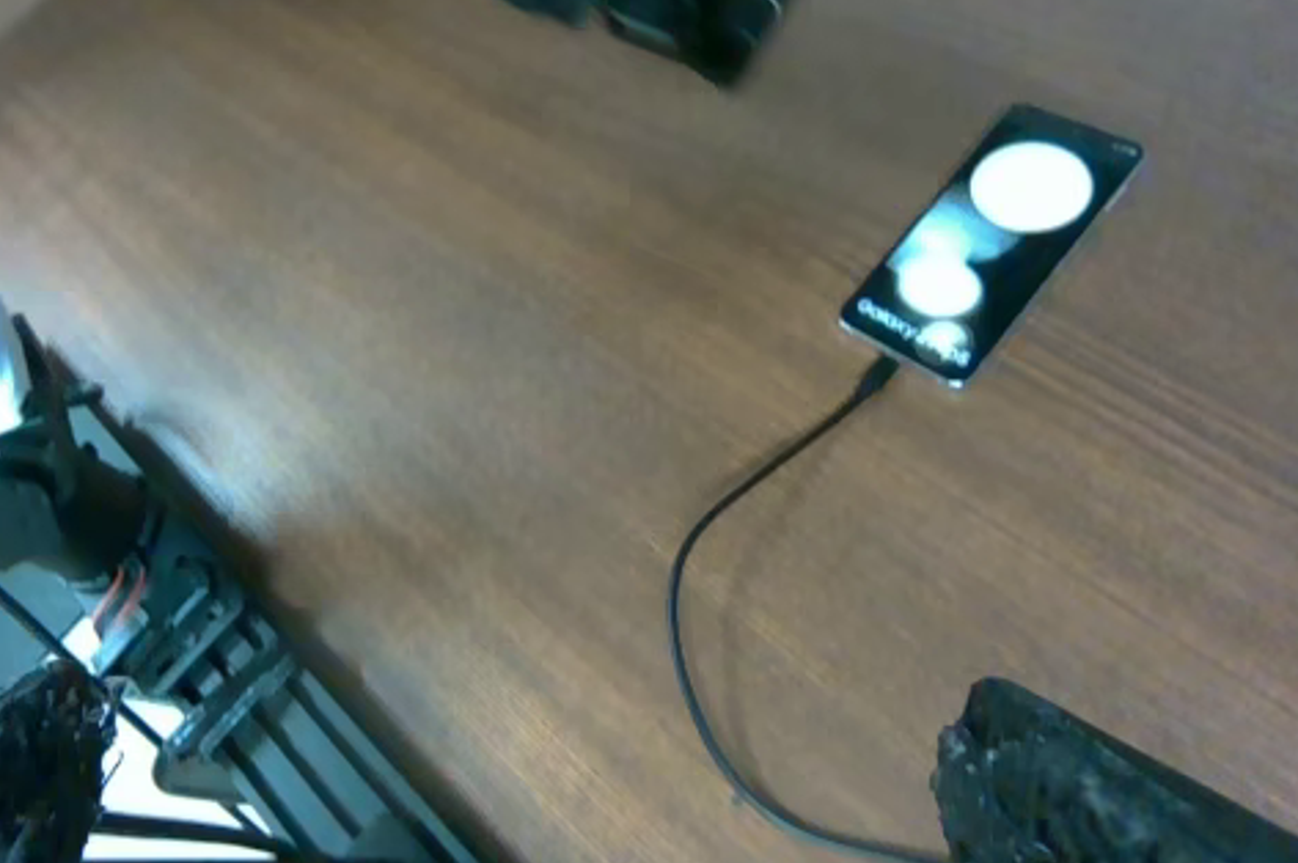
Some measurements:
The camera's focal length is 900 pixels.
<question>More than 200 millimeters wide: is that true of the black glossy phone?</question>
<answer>no</answer>
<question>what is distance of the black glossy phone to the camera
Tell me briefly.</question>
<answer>The distance from the camera to the black glossy phone is 444 millimeters.</answer>
